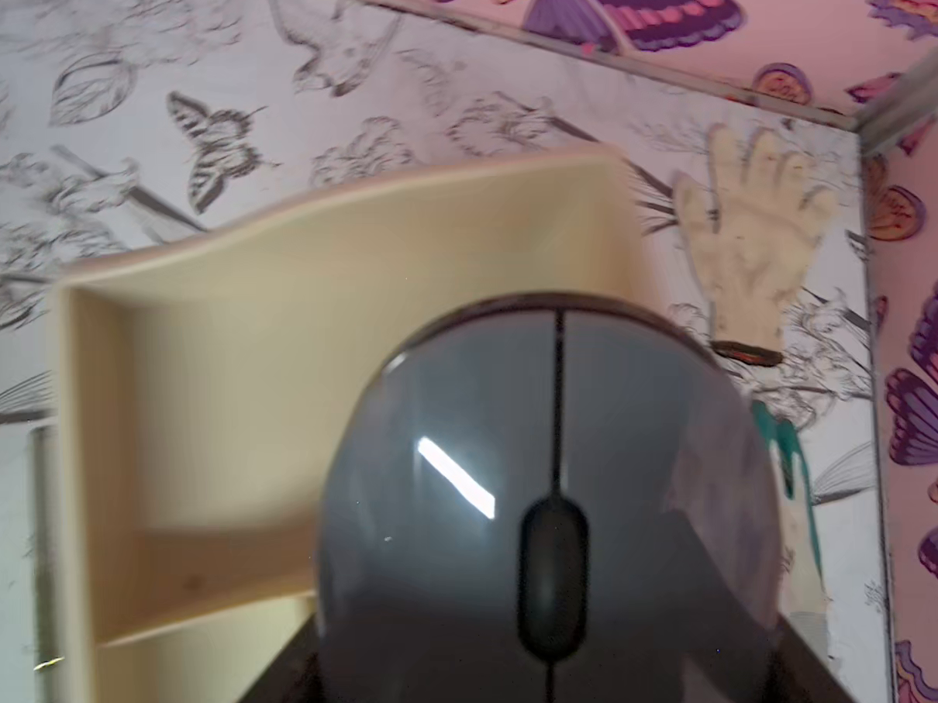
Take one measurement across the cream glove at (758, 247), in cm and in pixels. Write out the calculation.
Real size ≈ 13.5 cm
Endpoints: (677, 217), (810, 266)
Size in the image = √((810 - 677)² + (266 - 217)²) = 142 px
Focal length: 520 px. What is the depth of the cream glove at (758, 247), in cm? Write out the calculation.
Depth = focal length × real size / size in the image = 520 × 13.5 / 142 = 49.4 cm
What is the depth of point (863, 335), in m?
0.497
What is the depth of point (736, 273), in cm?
47.4
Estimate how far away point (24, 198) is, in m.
0.371
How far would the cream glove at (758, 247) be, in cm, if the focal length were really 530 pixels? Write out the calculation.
Depth = focal length × real size / size in the image = 530 × 13.5 / 142 = 50.4 cm
